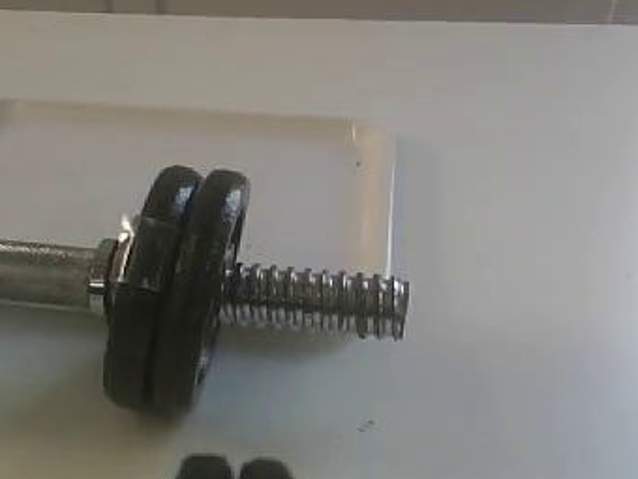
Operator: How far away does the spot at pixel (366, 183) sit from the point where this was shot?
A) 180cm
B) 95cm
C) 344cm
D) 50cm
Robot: D
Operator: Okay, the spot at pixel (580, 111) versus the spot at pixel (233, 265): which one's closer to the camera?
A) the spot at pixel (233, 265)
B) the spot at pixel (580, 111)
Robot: A
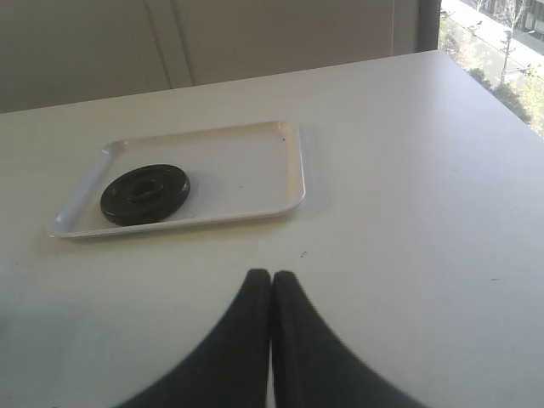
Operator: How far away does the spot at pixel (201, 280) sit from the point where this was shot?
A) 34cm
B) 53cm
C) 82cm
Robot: A
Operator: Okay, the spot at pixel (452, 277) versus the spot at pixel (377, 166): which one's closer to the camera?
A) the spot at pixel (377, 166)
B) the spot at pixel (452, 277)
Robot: B
